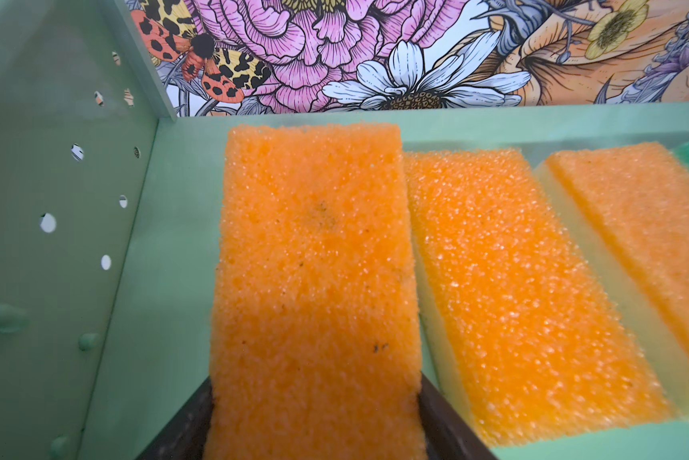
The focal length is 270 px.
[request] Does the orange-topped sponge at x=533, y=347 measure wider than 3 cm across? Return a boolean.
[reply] True
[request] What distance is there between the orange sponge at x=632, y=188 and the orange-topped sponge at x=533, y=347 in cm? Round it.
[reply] About 11 cm
